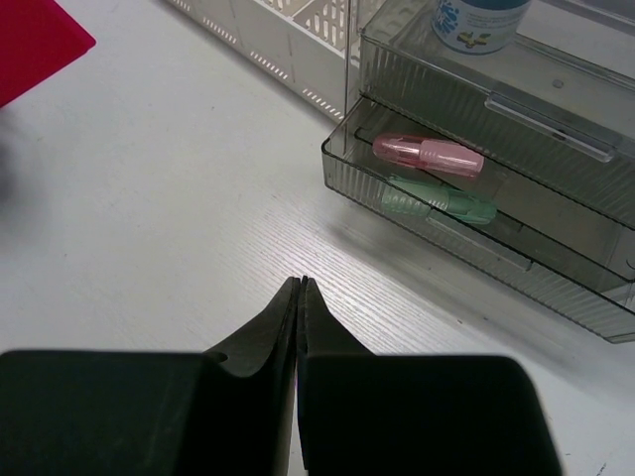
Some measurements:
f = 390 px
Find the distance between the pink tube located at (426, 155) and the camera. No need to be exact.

Approximately 30 centimeters

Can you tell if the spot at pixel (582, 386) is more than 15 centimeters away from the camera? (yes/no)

Yes

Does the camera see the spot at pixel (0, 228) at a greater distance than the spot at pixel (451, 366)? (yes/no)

Yes

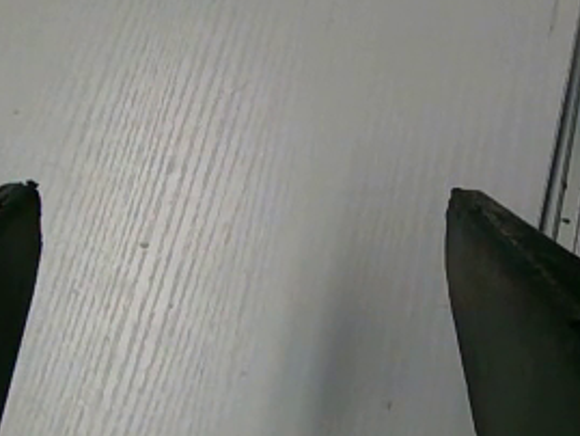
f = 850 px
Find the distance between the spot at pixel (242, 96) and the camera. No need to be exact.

Approximately 31 centimeters

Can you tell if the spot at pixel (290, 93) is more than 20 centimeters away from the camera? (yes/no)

Yes

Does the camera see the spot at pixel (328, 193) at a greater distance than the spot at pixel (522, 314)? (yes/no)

Yes

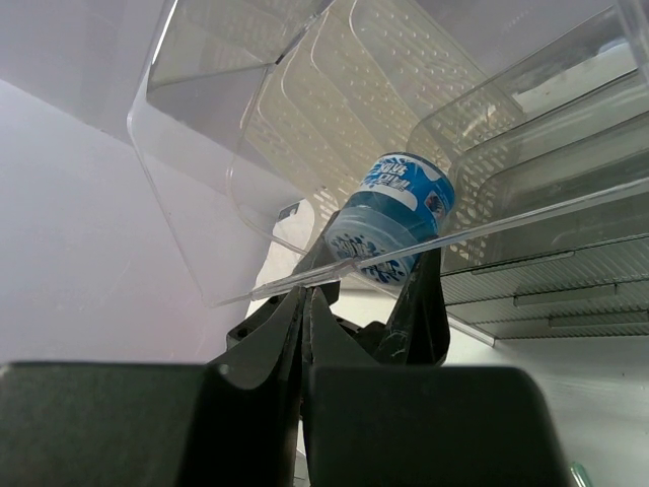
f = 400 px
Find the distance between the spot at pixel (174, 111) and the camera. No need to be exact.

Approximately 83 centimeters

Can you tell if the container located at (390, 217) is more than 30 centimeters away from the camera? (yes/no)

No

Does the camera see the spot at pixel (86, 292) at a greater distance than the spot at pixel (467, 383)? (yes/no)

Yes

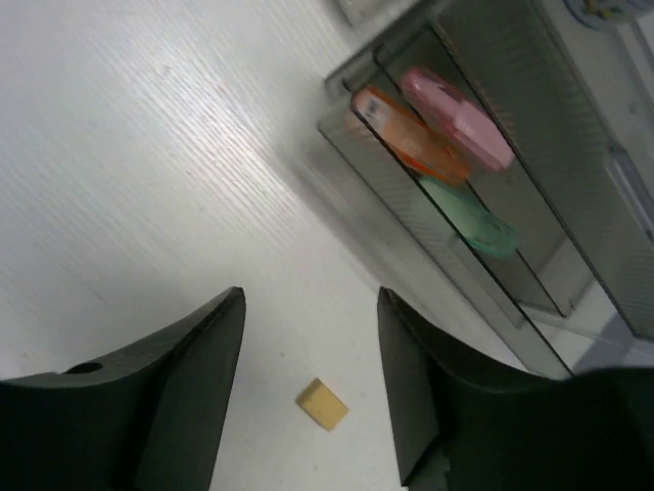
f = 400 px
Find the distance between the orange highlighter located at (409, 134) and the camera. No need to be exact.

Approximately 22 centimeters

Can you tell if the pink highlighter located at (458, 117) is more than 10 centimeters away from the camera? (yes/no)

Yes

